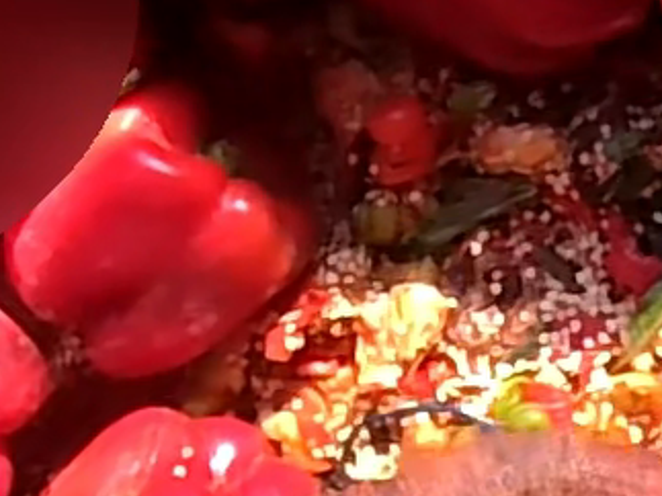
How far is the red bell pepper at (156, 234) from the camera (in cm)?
41.2
